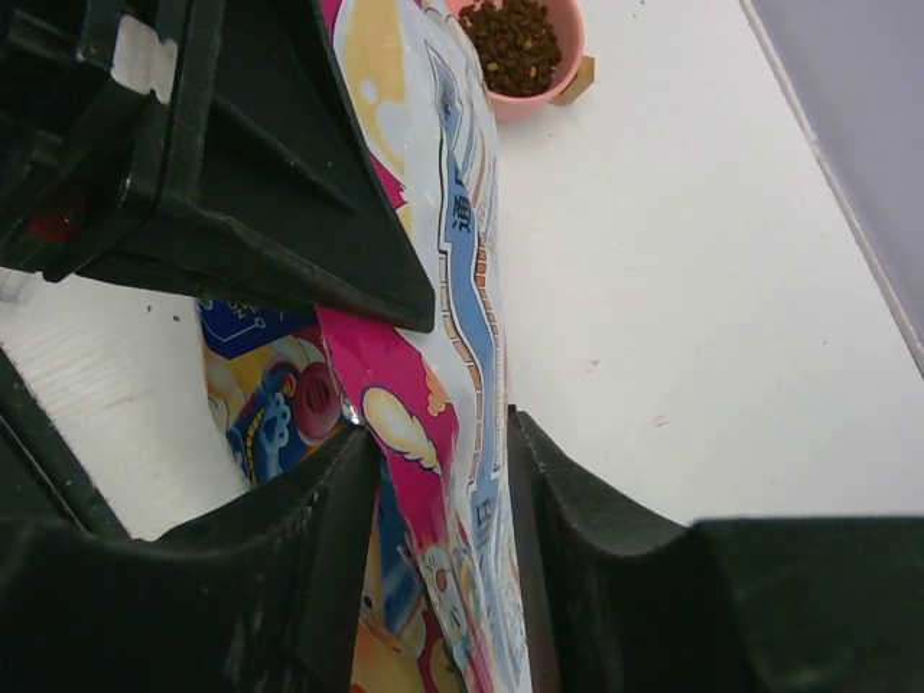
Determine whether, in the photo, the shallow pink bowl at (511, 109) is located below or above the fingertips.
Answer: above
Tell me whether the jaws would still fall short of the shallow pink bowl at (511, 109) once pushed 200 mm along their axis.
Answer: yep
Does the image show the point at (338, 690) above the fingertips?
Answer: nope
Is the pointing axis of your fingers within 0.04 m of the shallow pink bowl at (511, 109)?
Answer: nope
